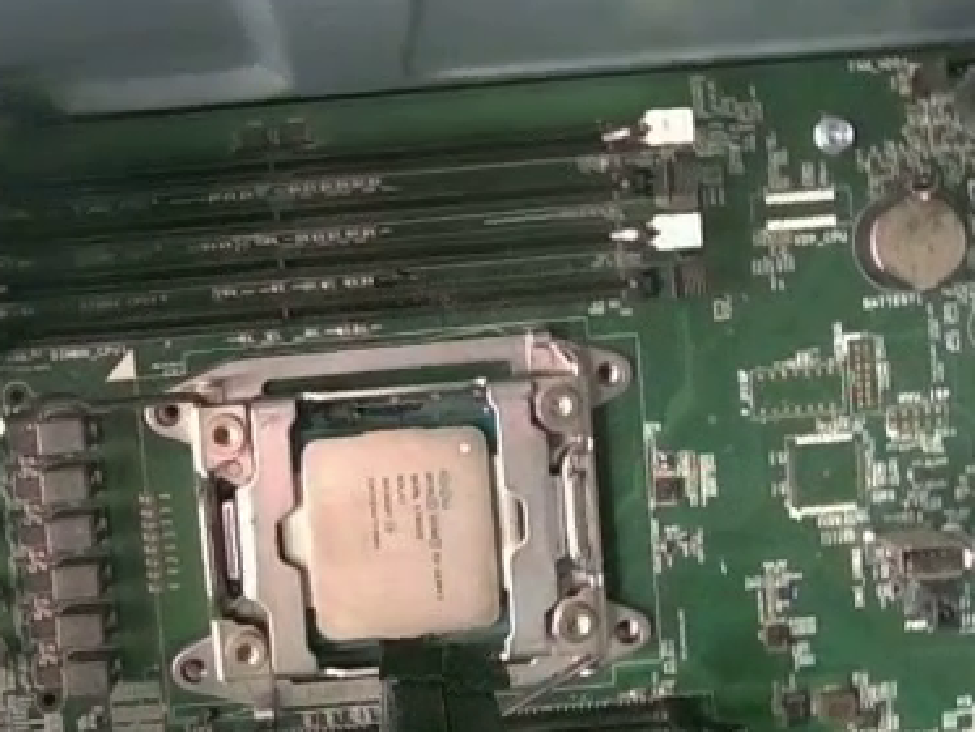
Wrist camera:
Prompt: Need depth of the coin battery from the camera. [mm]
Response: 217 mm.

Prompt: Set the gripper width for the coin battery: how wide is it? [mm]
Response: 23 mm.

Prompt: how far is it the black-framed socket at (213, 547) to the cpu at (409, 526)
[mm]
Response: 41 mm.

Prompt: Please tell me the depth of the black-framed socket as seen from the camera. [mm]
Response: 217 mm.

